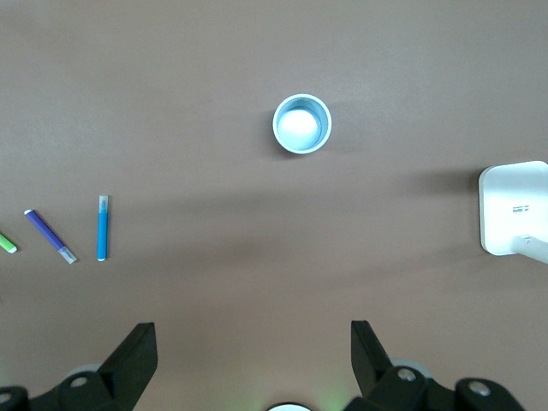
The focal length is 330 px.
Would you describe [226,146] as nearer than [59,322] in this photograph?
Yes

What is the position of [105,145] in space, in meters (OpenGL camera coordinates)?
(-0.321, 0.115, -0.621)

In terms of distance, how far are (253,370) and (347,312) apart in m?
0.236

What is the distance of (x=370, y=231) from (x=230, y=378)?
1.399 feet

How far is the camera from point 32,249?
663 millimetres

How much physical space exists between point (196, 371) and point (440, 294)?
527 mm

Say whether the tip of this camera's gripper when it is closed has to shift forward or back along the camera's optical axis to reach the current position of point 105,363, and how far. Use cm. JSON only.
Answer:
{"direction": "back", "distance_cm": 4.8}

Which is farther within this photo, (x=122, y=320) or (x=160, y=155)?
(x=122, y=320)

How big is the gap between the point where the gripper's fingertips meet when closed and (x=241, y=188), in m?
0.475

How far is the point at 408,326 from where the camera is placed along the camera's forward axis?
66.6 centimetres

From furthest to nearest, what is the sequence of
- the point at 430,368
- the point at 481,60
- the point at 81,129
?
the point at 430,368 > the point at 81,129 > the point at 481,60

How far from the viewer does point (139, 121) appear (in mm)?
610

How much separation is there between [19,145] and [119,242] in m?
0.262

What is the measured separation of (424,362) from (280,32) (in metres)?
0.702

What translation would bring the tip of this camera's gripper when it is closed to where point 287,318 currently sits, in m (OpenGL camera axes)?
(0.034, -0.168, -0.508)

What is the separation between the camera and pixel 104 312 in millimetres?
683

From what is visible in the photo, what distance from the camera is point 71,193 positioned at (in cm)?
63.9

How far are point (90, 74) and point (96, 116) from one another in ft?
0.244

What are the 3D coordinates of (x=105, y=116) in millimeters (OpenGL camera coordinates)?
(-316, 167, -611)

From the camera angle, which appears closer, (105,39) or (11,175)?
(105,39)

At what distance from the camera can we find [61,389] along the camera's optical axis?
100mm

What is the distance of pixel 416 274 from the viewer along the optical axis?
0.645 m

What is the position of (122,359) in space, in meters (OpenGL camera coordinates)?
(-0.055, -0.055, -0.118)

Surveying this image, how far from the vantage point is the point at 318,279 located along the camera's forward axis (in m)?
0.655

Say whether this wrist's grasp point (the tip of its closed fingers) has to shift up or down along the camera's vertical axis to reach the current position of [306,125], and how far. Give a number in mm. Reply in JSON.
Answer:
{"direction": "up", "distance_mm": 204}

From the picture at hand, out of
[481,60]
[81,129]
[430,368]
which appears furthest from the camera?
[430,368]

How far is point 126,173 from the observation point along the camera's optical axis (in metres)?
0.629
